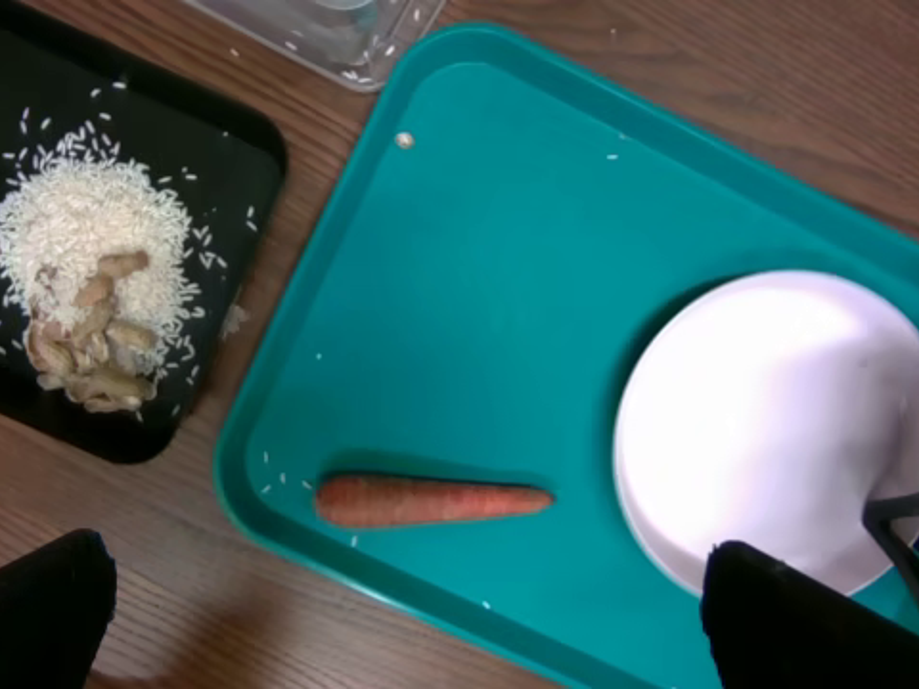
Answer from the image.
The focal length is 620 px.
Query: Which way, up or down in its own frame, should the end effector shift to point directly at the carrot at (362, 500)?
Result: down
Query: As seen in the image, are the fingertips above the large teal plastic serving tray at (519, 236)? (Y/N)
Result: N.
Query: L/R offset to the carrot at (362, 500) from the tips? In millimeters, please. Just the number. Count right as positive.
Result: -24
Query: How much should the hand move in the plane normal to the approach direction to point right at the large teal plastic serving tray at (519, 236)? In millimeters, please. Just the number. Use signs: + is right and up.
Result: [+60, -24]
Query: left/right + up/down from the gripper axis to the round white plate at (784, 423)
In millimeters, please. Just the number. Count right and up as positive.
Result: [+212, -121]
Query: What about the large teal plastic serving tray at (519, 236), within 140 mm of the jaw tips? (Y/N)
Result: N.
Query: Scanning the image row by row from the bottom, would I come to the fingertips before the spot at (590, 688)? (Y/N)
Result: N.
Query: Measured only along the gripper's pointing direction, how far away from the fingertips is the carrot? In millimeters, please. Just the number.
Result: 187
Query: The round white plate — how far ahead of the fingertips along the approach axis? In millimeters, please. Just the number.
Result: 225
